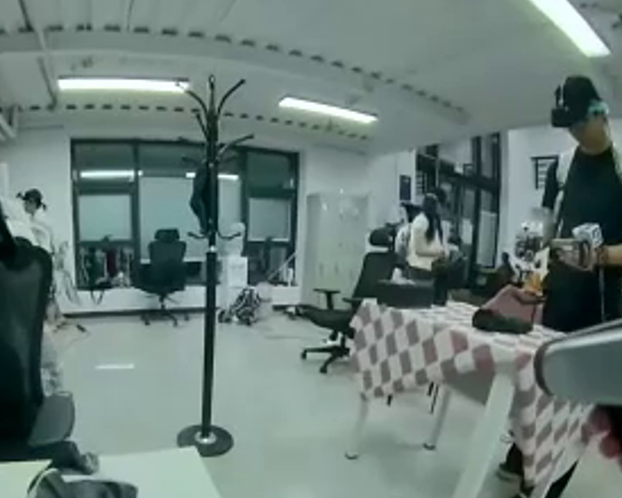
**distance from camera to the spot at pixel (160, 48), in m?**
2.668 m.

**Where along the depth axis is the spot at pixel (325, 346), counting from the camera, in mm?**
3153 mm.

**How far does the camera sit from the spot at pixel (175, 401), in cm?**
188.2 cm.

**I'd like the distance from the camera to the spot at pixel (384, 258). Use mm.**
3174 mm.

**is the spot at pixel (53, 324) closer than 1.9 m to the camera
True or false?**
False.

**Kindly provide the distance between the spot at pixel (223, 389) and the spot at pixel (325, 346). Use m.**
1.209 m.

